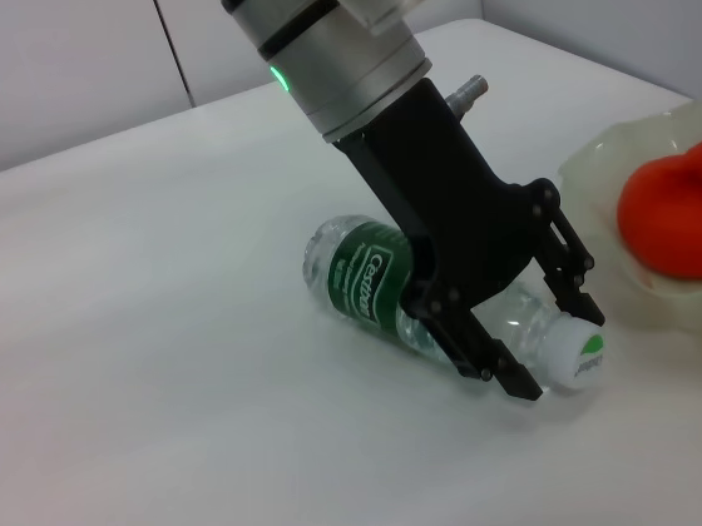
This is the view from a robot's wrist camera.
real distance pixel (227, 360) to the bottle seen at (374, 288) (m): 0.110
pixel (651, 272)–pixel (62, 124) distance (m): 0.633
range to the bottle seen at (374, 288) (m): 0.409
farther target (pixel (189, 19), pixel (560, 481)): pixel (189, 19)
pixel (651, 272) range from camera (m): 0.435
